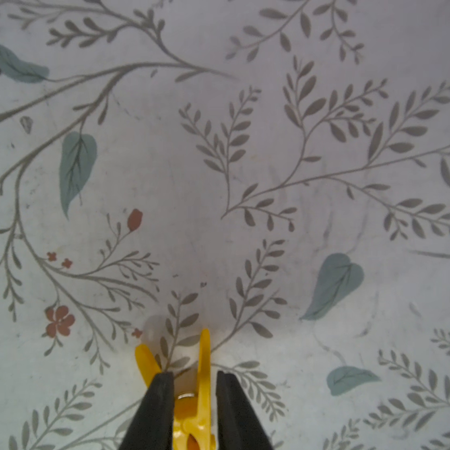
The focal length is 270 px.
Prompt: vertical distance from gripper axis to the yellow clothespin (tool frame)? [centimetres] Positive means down.
Response: 2.4

Prompt: Work out how far the yellow clothespin is from the camera's viewpoint. [centimetres]
Response: 10.4

